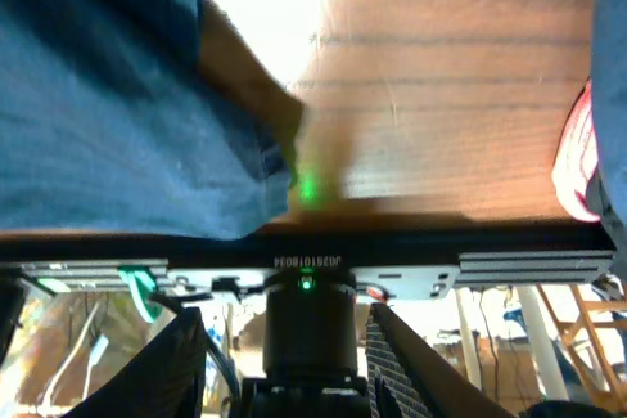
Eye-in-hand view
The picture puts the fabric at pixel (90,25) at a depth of 144 millimeters.
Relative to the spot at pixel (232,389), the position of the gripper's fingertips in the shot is higher.
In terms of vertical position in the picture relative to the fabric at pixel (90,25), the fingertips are further down.
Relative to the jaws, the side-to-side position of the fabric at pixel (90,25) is 67 millimeters left.
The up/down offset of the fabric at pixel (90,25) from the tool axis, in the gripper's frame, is 62 millimeters up.
